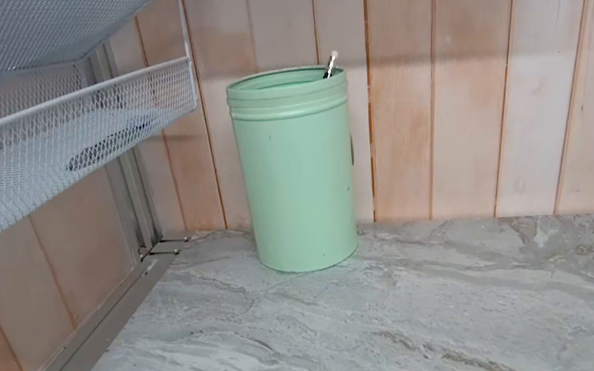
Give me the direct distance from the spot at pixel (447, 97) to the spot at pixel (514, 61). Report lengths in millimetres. The distance is about 71 millimetres.
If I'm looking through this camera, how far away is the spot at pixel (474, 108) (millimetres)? The spot at pixel (474, 108) sits about 483 millimetres away.
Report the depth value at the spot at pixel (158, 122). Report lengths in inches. It's about 16.8 inches away.
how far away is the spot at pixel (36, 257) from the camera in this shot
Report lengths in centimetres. 41.9 centimetres or so.
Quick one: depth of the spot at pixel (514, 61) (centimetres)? 46.4 centimetres, roughly.
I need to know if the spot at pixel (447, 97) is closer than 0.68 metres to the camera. Yep
